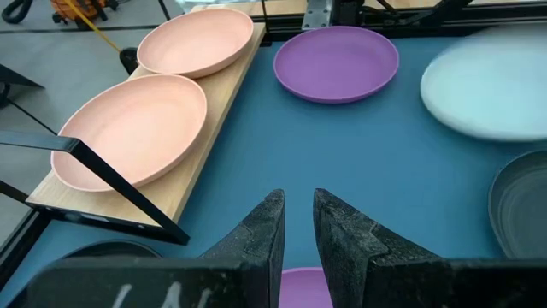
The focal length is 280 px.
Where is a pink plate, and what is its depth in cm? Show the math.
Location: (194, 45)
Endpoints: (139, 60), (252, 29)
Apparent span = √((252 − 139)² + (60 − 29)²) = 117 px
Real span ≈ 19.1 cm
Depth = focal length × real span ÷ apparent span = 280 × 19.1 ÷ 117 = 45.7 cm
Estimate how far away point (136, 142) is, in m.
0.363
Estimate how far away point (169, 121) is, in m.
0.380
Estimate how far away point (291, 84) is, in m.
0.445
